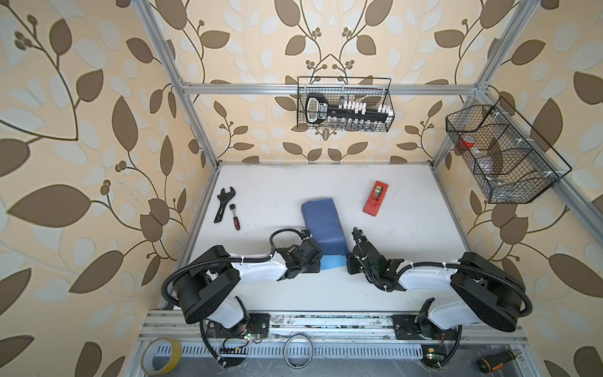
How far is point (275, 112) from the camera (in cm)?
101.9
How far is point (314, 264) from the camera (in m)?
0.713
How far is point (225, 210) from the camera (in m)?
1.051
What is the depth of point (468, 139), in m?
0.896
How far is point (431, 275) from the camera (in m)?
0.529
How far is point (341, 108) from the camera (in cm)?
83.8
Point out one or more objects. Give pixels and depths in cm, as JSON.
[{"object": "black socket set tool", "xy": [346, 115], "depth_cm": 86.8}, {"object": "red white object in basket", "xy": [466, 142], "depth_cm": 81.5}, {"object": "black adjustable wrench", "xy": [223, 197], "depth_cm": 107.3}]
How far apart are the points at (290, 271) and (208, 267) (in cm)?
23.6
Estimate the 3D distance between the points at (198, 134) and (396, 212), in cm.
99.2
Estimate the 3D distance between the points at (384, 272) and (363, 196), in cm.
45.0
